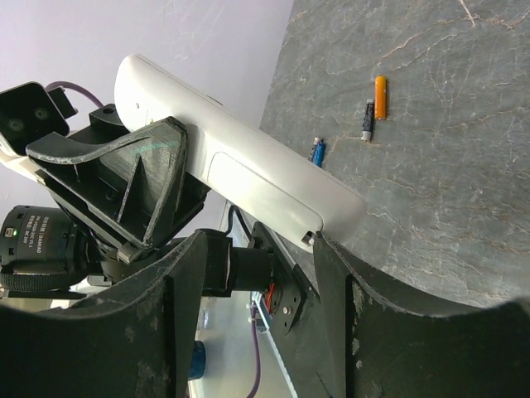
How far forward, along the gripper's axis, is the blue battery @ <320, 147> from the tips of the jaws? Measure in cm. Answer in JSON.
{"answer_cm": 22.7}
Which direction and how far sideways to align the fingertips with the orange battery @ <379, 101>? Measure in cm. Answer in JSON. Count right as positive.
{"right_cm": 11.7}
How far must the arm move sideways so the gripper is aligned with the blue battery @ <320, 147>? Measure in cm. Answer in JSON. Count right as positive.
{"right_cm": 7.7}
